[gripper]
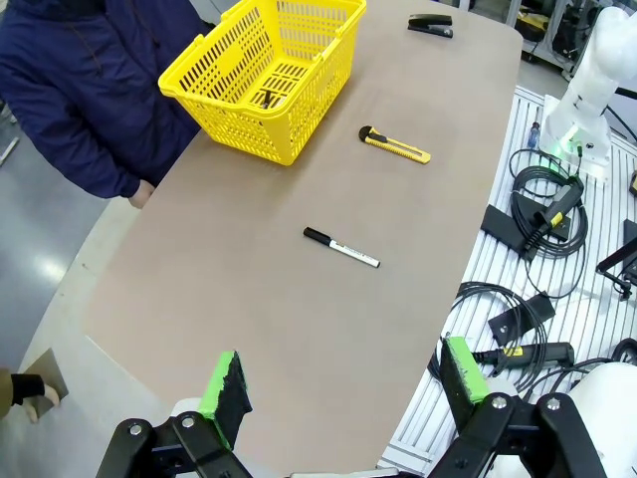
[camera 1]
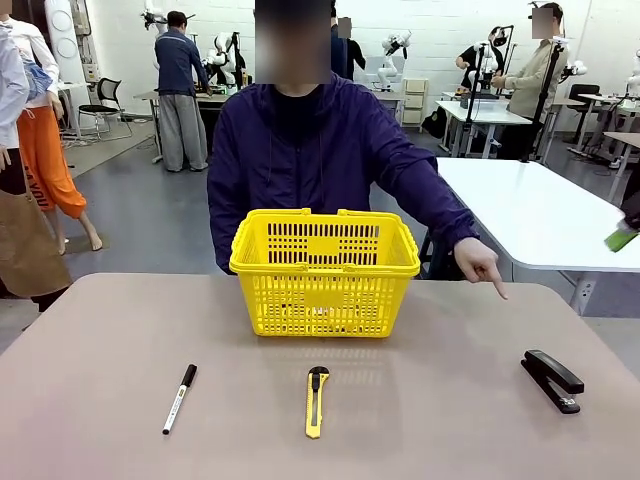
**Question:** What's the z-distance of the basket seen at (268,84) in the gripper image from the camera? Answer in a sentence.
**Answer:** Its depth is about 75.3 cm.

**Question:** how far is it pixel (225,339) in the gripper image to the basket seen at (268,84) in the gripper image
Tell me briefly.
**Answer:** Just about 55.0 cm.

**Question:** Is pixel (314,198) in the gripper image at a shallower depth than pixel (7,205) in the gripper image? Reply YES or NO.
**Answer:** YES

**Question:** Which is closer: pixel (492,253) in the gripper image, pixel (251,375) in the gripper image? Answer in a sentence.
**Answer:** The closer one is pixel (251,375) in the gripper image.

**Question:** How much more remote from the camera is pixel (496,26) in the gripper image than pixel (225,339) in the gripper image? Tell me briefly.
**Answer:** Something like 24.8 cm.

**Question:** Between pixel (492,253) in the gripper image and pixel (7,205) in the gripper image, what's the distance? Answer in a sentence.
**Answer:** I'd say 292.8 cm.

